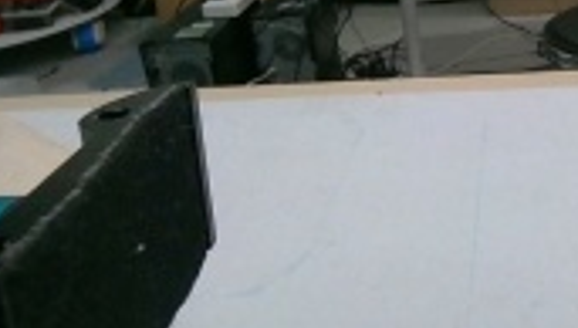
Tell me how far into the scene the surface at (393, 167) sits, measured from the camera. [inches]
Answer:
15.0
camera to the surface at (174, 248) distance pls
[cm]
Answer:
9.5
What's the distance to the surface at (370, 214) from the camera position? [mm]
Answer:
347
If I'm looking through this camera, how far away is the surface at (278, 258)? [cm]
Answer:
33.1
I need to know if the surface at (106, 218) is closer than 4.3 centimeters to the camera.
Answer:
no
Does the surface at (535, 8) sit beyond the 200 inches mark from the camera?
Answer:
no
